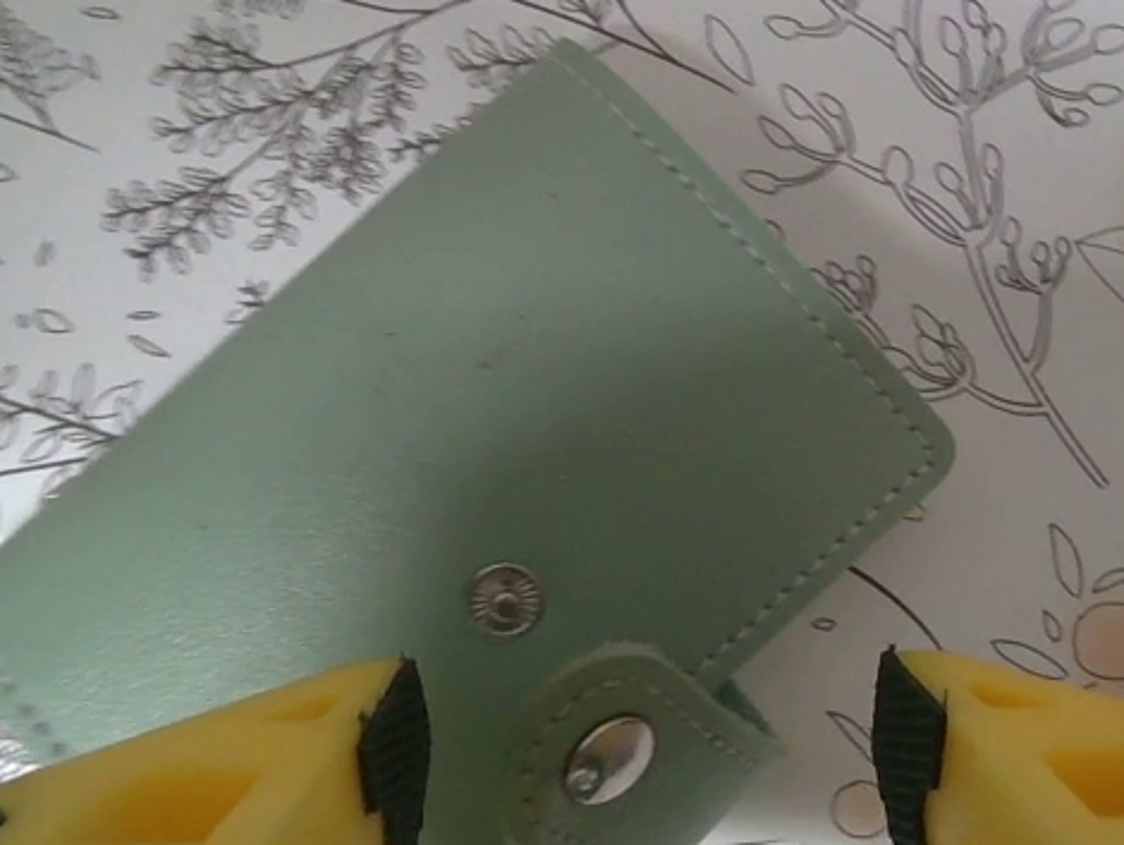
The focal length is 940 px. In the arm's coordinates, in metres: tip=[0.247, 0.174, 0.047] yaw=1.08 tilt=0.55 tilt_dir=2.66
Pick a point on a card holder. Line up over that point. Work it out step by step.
Card holder: pixel (491, 463)
Where the gripper would land: (651, 674)
Error right in the picture ≈ -0.018 m
Error up in the picture ≈ 0.023 m
Picture right, in the arm's axes = (cos(yaw), sin(yaw)) = (cos(1.08), sin(1.08)) = (0.471, 0.882)
Picture up, in the arm's axes = (-sin(yaw), cos(yaw)) = (-0.882, 0.471)
Move = error right × picture right + error up × picture up = -0.018 × (0.471, 0.882) + 0.023 × (-0.882, 0.471) = (-0.029, -0.005) m
Goal = tip + move = (0.247, 0.174) + (-0.029, -0.005) = (0.218, 0.169) m
Length of the move = √((-0.029)² + (-0.005)²) = 0.029 m
Lined up already (within 0.02 m)? 0.029 ≥ 0.02, so no
